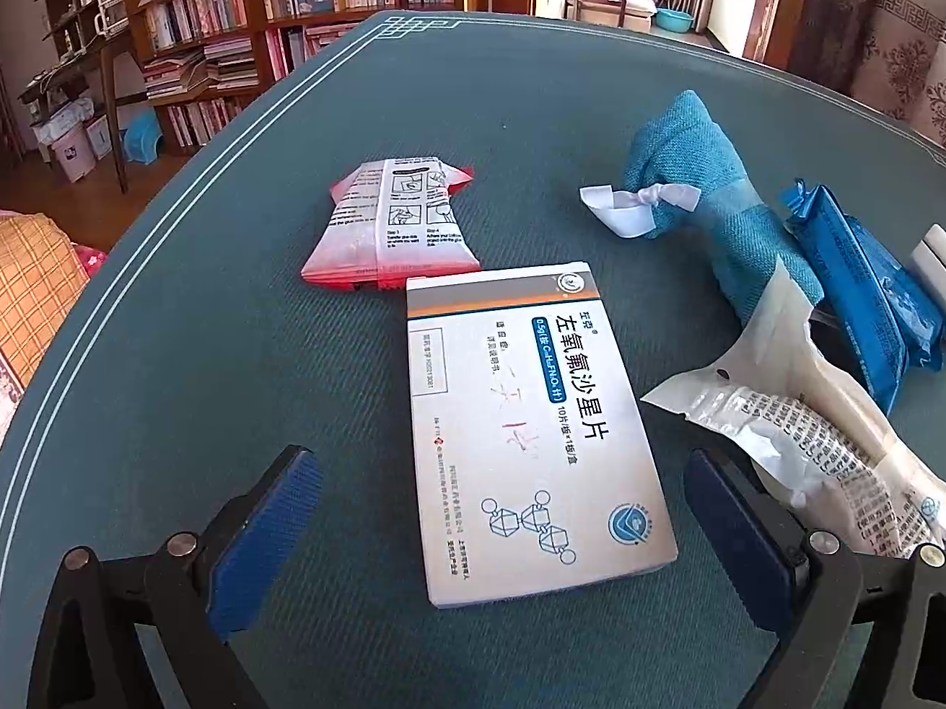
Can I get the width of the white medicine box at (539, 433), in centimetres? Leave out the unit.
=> 6.2
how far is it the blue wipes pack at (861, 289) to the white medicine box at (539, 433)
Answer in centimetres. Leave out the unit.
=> 12.6
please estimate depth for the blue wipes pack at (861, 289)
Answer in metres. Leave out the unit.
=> 0.122
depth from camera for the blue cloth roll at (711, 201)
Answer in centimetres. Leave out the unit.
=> 15.2
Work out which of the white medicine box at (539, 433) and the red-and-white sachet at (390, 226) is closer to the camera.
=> white medicine box
